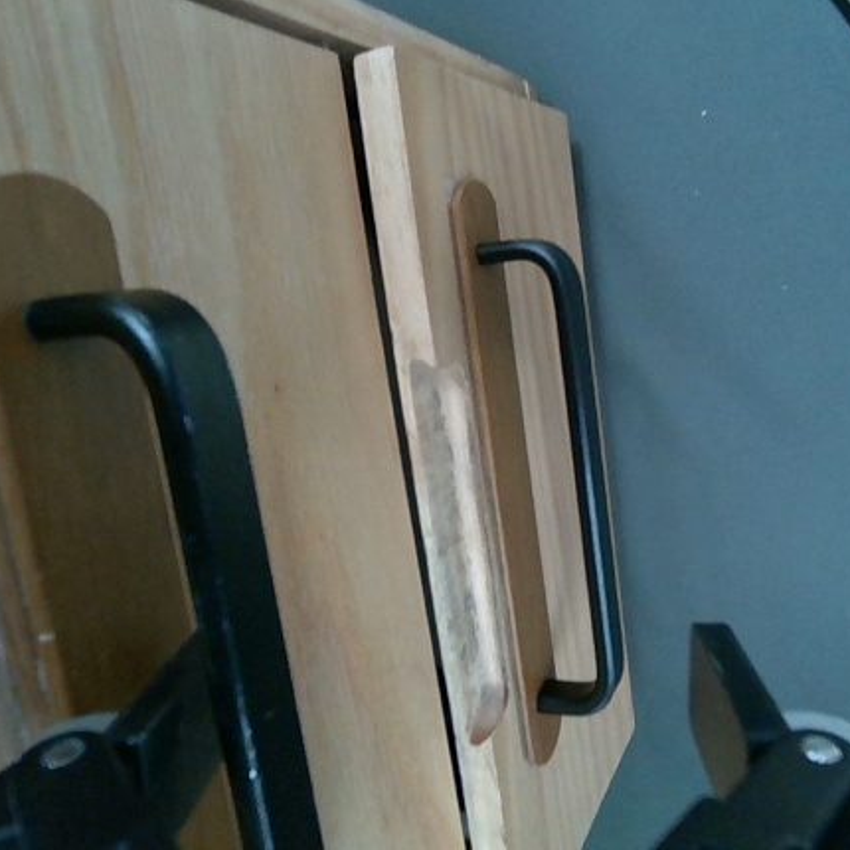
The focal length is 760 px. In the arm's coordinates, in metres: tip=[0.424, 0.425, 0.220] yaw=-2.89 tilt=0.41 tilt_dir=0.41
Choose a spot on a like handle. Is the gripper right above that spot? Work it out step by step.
Like handle: at (580, 475)
Spot straight below the gripper: (684, 395)
Gap right in the image ≈ -0.009 m
Gap up in the image ≈ -0.001 m
Image right, in the arm's axes = (cos(yaw), sin(yaw)) = (cos(-2.89), sin(-2.89)) = (-0.969, -0.249)
Image up, in the arm's axes = (-sin(yaw), cos(yaw)) = (0.249, -0.969)
Move = gap right × image right + gap up × image up = -0.009 × (-0.969, -0.249) + (-0.001) × (0.249, -0.969) = (0.008, 0.003) m
New position = tip + move = (0.424, 0.425) + (0.008, 0.003) = (0.432, 0.428) m
Length of the move = √(0.008² + 0.003²) = 0.009 m
Lined up (within 0.02 m)? 0.009 < 0.02, so yes
